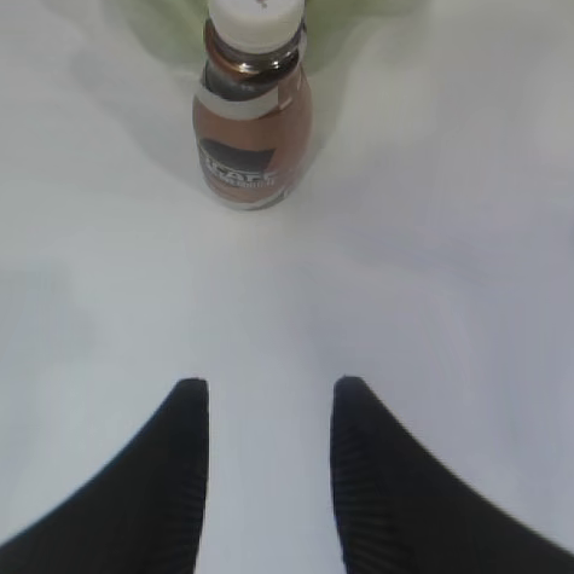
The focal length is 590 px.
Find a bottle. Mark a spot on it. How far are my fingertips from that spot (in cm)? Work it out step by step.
Where the fingertips would meet: pixel (270, 421), depth: about 12.0 cm
Bottle: pixel (251, 102), depth: about 23.8 cm
Forward = object depth - fingertip depth = 23.8 - 12.0 = 11.8 cm
Right of the fingertips: about -0.5 cm
Down from the fingertips: about -9.7 cm
Total distance = sqrt(forward^2 + right^2 + down^2) = sqrt(11.8^2 + (-0.5)^2 + (-9.7)^2) = 15.3 cm
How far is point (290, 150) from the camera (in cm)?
27.9
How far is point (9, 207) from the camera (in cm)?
34.9
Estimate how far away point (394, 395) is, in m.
0.332
